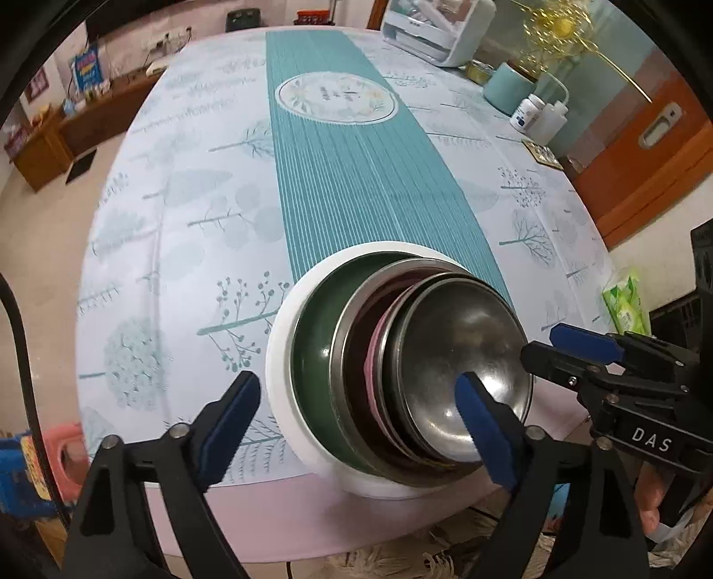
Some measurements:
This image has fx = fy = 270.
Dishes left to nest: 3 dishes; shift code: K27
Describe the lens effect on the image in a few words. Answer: wide-angle fisheye distortion
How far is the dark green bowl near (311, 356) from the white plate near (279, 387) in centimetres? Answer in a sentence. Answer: Measured in 3D, the distance from the dark green bowl near (311, 356) to the white plate near (279, 387) is 3.4 cm.
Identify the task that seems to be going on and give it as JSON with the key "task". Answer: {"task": "stacking or unstacking nested bowls and plates"}
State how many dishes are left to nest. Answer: 3 dishes
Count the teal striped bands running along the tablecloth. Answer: one
